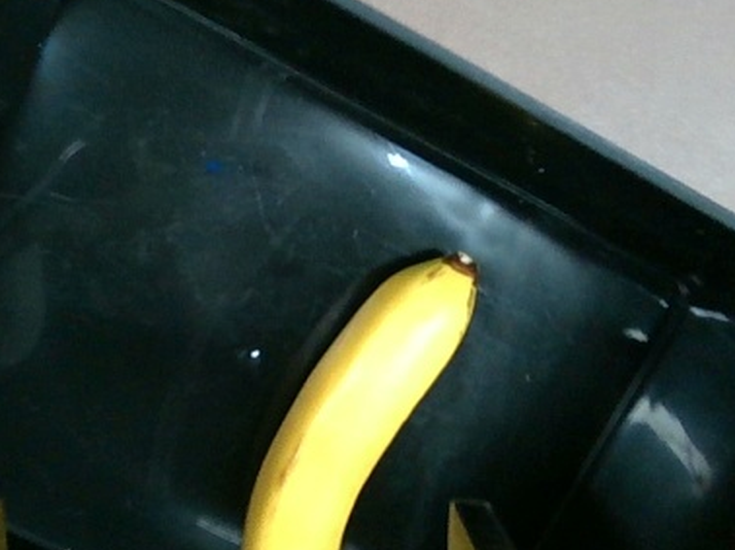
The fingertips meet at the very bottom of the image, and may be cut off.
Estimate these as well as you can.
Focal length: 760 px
side shift to align with the banana at (343,508): right by 3.5 centimeters
the banana at (343,508) z distance from camera: 27.7 centimeters
